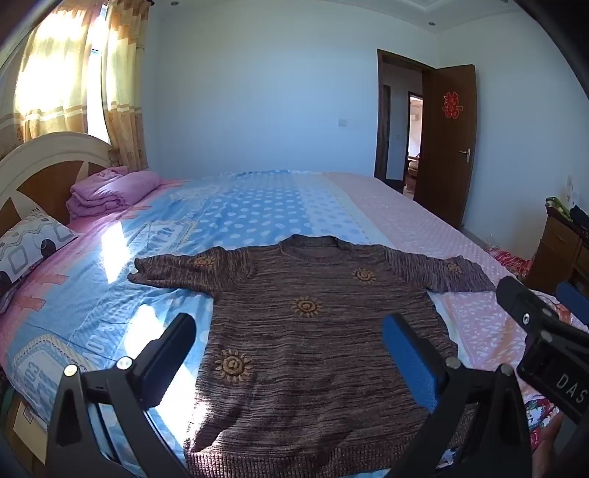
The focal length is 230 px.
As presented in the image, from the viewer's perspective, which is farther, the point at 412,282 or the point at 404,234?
the point at 404,234

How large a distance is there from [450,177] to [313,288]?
260.2 centimetres

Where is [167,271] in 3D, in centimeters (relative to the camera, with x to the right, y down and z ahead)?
(-27.2, 4.8, 45.9)

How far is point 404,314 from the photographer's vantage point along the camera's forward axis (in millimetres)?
351

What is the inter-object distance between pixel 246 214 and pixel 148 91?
2.195 metres

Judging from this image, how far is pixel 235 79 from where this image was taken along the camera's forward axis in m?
1.825

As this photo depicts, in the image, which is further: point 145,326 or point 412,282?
point 412,282

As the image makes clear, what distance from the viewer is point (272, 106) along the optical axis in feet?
6.614

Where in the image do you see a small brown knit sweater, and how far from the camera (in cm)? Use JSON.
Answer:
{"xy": [313, 331], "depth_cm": 33.0}

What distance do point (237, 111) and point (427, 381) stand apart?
2535 millimetres

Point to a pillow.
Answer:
(30, 239)

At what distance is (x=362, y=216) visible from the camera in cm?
76.9

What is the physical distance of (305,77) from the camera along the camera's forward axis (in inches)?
73.29

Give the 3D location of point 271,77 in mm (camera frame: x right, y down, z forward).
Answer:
(-165, -1818, 1847)

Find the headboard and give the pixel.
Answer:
[48, 162]

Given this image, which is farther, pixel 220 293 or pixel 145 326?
pixel 220 293

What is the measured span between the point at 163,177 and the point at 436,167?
3.303 metres

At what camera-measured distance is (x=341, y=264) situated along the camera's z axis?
0.491 meters

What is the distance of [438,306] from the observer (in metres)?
0.362

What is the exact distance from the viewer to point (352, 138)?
2216 mm
